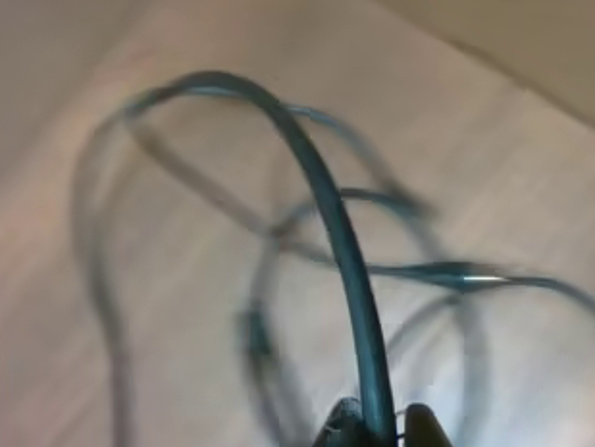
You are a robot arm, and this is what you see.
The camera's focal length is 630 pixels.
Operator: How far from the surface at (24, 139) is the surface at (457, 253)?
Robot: approximately 320 millimeters
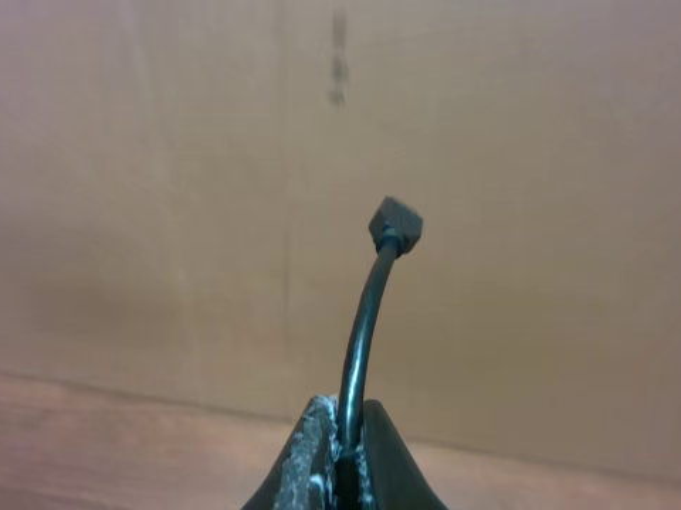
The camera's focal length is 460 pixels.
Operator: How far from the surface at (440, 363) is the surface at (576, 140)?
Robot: approximately 327 millimeters
